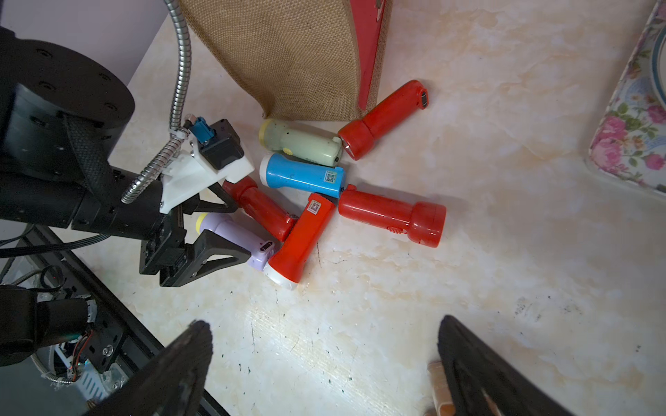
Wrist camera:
Does the surface at (432, 197) appear deeper in the image than the surface at (127, 34)? Return a boolean.
Answer:
false
What's the distance from my viewpoint to the surface at (319, 71), in inches?
Answer:
about 11 inches
Not the pixel distance, the real one: how far is the surface at (319, 71) from the surface at (519, 83), in inches?
Answer:
about 10 inches
depth of the surface at (198, 283)
I need it in inches.
Answer:
about 14 inches
Need the farther of the surface at (73, 348) and the surface at (519, 83) from the camera.
Answer:
the surface at (73, 348)
depth of the surface at (596, 199)
I need it in inches.
Answer:
about 10 inches
How far does the surface at (432, 197) sit from the surface at (73, 348), in inches?
Answer:
about 25 inches
How far are the surface at (127, 34) and the surface at (596, 199) from each other, in inches?
Answer:
about 36 inches
